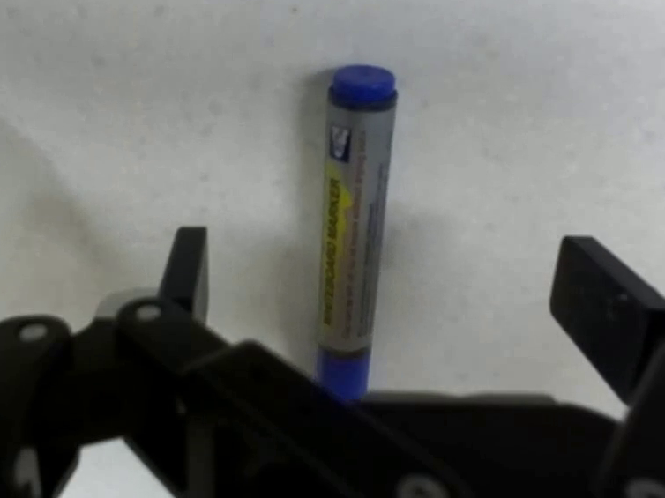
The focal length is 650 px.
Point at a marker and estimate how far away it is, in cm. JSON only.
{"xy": [363, 86], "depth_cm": 17.0}
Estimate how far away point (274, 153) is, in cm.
19.9
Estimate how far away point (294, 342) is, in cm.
23.2
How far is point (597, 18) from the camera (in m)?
0.172
